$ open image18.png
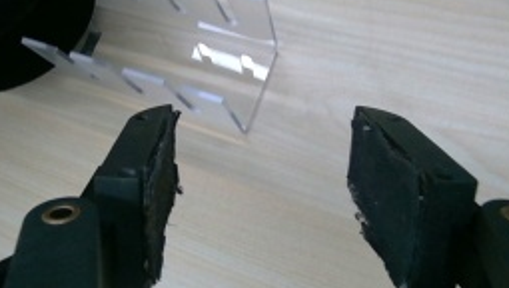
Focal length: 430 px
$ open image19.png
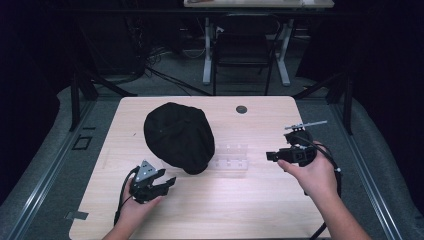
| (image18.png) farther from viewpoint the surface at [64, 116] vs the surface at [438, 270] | The surface at [64, 116] |
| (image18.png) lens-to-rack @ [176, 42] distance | 30.8 centimetres |
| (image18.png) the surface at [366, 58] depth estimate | 28.7 centimetres |
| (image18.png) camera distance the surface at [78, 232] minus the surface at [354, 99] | -21.7 centimetres |
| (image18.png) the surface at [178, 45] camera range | 30.8 centimetres |
